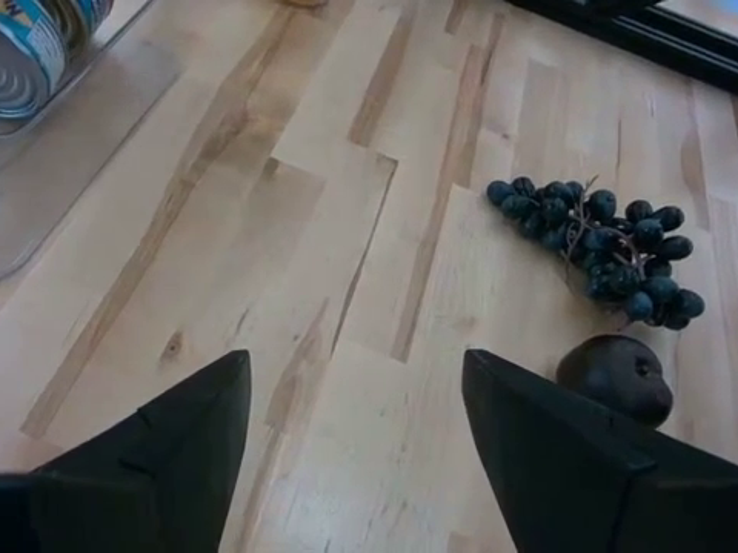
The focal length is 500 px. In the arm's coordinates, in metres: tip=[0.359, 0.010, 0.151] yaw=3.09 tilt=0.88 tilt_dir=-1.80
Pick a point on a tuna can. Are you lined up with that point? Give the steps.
Tuna can: pixel (16, 69)
Spot straight below the gripper: (272, 477)
Offset right in the picture ~ -0.161 m
Offset up in the picture ~ 0.205 m
Picture right, in the arm's axes = (cos(yaw), sin(yaw)) = (cos(3.09), sin(3.09)) = (-0.999, 0.052)
Picture up, in the arm's axes = (-sin(yaw), cos(yaw)) = (-0.052, -0.999)
Move = offset right * picture right + offset up * picture up = -0.161 * (-0.999, 0.052) + 0.205 * (-0.052, -0.999) = (0.150, -0.213) m
Goal = tip + move = (0.359, 0.010) + (0.150, -0.213) = (0.509, -0.203) m
Length of the move = sqrt(0.150**2 + (-0.213)**2) = 0.261 m
Lined up (within 0.02 m)? 0.261 >= 0.02, so no
